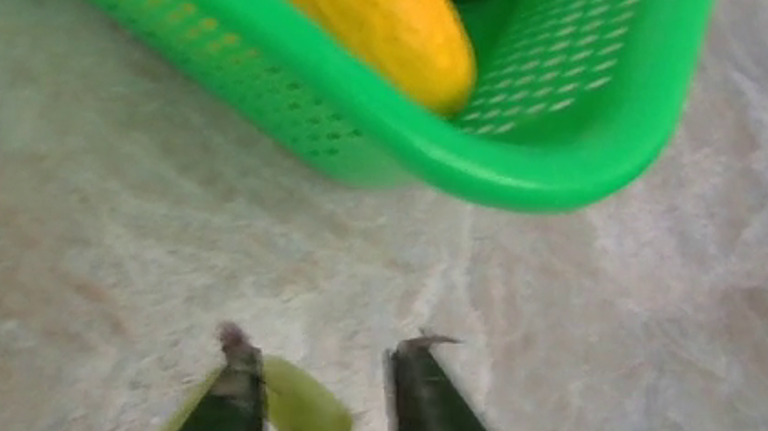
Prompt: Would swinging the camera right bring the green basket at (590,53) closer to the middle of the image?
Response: Yes.

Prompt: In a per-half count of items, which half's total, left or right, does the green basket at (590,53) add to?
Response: Right.

